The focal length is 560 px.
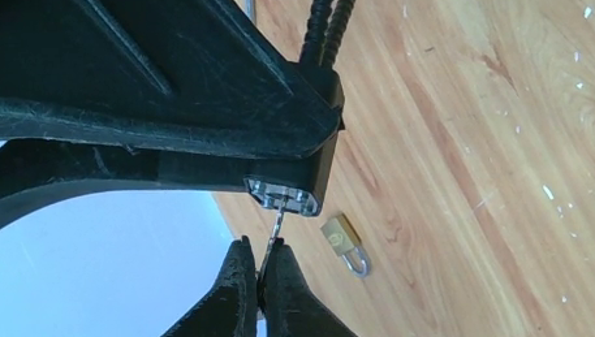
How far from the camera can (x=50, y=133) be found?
4.83 inches

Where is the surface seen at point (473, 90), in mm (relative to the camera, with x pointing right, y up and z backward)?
(99, 44, -325)

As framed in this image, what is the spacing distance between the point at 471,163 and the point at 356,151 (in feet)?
0.370

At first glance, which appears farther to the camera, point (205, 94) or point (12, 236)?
point (12, 236)

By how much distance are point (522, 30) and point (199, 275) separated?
55.3 centimetres

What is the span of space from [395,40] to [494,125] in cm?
8.3

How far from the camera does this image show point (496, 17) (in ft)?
0.968

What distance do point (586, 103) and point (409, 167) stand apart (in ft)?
0.460

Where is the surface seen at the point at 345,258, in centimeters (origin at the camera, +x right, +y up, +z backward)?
(4.4, -8.3, -51.8)

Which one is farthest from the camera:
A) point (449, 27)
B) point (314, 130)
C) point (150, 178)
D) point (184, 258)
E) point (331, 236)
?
point (184, 258)

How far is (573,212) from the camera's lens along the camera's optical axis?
0.306 metres

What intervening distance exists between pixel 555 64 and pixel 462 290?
0.622 feet

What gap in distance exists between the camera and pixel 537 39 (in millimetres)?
282

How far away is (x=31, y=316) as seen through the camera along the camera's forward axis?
64.0 cm

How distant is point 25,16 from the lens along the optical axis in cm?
12.7

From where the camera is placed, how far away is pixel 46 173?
0.542 feet

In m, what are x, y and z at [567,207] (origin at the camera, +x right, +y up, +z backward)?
(0.145, -0.021, -0.308)

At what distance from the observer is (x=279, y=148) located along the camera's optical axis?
12.3 centimetres

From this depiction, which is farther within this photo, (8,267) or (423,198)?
(8,267)

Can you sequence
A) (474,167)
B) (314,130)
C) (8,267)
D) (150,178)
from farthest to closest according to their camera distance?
(8,267)
(474,167)
(150,178)
(314,130)

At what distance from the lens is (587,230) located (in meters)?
0.303

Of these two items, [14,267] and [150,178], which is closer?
[150,178]

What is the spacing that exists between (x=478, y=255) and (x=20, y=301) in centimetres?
52.5
